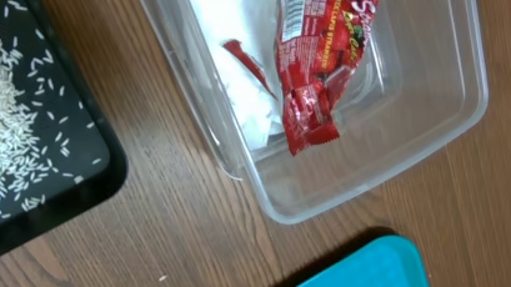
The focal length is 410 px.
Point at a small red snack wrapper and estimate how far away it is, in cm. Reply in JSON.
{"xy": [327, 10], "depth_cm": 26.7}
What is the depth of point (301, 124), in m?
0.304
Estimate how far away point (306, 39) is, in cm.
27.6
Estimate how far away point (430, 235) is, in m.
0.443
